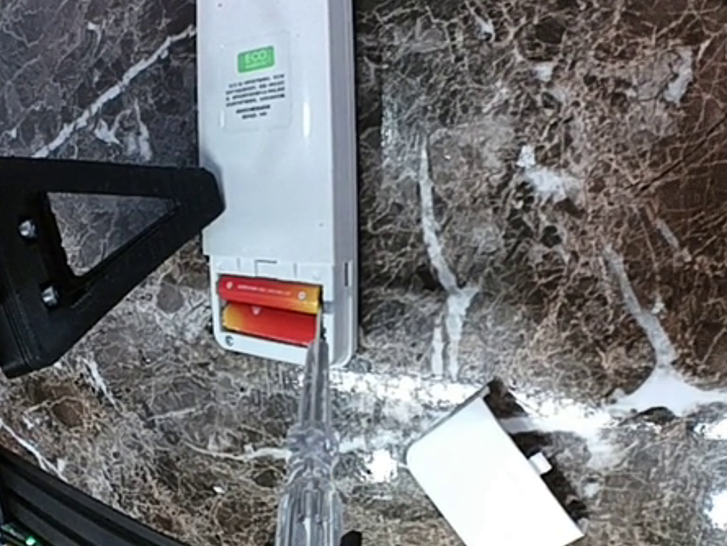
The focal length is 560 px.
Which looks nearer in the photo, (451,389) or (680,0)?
(680,0)

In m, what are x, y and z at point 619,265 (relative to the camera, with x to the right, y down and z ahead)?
(0.070, -0.002, 0.141)

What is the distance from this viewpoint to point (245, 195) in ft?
0.577

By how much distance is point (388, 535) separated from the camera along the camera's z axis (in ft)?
0.619

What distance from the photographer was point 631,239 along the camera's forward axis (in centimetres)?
13.9

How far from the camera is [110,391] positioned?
0.257 meters

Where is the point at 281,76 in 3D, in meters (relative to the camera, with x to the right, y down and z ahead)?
(-0.024, -0.060, 0.163)

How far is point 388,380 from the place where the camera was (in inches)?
7.10

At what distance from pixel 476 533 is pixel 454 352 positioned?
0.058 metres

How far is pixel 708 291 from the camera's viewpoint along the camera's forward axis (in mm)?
130

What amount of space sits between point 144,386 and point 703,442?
0.225 m

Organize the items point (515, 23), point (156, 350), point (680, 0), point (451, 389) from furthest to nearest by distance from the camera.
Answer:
point (156, 350) > point (451, 389) > point (515, 23) > point (680, 0)

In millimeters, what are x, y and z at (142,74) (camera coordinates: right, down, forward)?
(-92, -85, 215)

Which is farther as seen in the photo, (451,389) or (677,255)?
(451,389)

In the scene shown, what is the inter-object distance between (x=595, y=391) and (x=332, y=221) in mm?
91

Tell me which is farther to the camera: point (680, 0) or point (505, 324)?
point (505, 324)

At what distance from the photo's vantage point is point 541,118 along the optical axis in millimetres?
146

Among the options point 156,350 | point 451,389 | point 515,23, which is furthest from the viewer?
point 156,350

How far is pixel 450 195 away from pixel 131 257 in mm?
99

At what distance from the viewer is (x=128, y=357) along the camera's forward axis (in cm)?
24.4

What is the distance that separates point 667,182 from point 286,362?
129 millimetres

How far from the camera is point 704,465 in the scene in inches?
5.29

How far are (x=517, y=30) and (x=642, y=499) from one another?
0.458 feet
